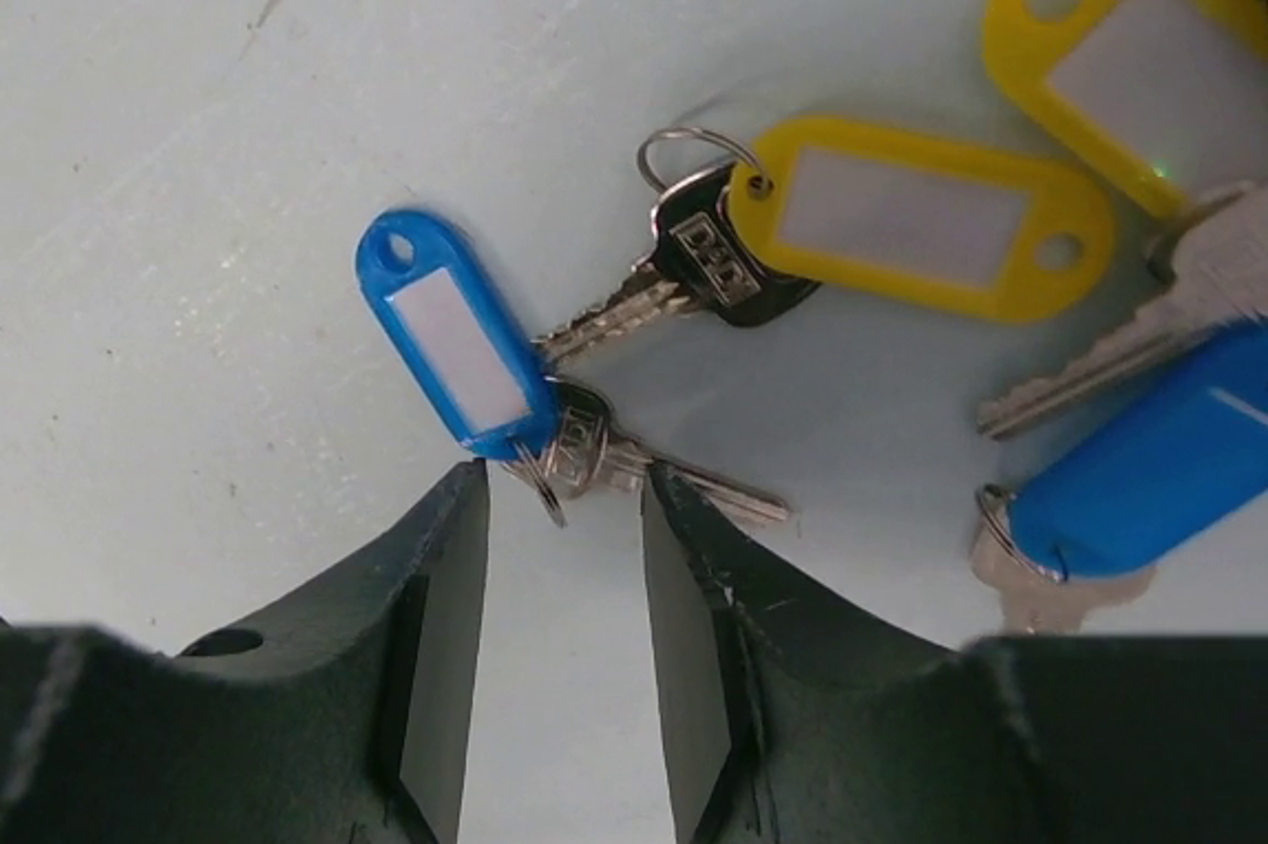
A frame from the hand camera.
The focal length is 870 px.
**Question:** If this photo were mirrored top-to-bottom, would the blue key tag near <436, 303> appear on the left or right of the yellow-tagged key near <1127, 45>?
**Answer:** Left

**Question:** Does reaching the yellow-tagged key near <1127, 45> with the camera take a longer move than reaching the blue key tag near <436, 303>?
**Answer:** No

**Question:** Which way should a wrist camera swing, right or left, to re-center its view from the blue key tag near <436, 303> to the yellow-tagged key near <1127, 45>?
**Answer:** Right

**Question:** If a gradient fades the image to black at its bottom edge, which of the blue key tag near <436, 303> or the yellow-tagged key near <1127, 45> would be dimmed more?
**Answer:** The blue key tag

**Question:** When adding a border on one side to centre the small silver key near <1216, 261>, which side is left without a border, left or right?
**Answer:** Left

